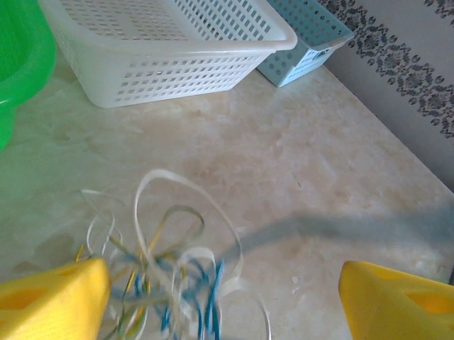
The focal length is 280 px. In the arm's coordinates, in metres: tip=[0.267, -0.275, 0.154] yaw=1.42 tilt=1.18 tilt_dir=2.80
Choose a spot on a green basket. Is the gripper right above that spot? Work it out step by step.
Green basket: at (27, 46)
Spot straight below the gripper: (139, 335)
Error right in the image ≈ -0.117 m
Error up in the image ≈ 0.137 m
Image right, in the arm's axes = (cos(yaw), sin(yaw)) = (cos(1.42), sin(1.42)) = (0.150, 0.989)
Image up, in the arm's axes = (-sin(yaw), cos(yaw)) = (-0.989, 0.150)
Move = error right × image right + error up × image up = -0.117 × (0.150, 0.989) + 0.137 × (-0.989, 0.150) = (-0.153, -0.095) m
New position = tip + move = (0.267, -0.275) + (-0.153, -0.095) = (0.114, -0.370) m
Distance to move = √((-0.153)² + (-0.095)²) = 0.180 m
Lined up (within 0.02 m)? 0.180 ≥ 0.02, so no
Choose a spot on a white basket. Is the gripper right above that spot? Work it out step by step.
White basket: at (133, 51)
Spot straight below the gripper: (139, 335)
Error right in the image ≈ -0.057 m
Error up in the image ≈ 0.157 m
Image right, in the arm's axes = (cos(yaw), sin(yaw)) = (cos(1.42), sin(1.42)) = (0.150, 0.989)
Image up, in the arm's axes = (-sin(yaw), cos(yaw)) = (-0.989, 0.150)
Move = error right × image right + error up × image up = -0.057 × (0.150, 0.989) + 0.157 × (-0.989, 0.150) = (-0.164, -0.033) m
New position = tip + move = (0.267, -0.275) + (-0.164, -0.033) = (0.103, -0.308) m
Distance to move = √((-0.164)² + (-0.033)²) = 0.167 m
Lined up (within 0.02 m)? 0.167 ≥ 0.02, so no
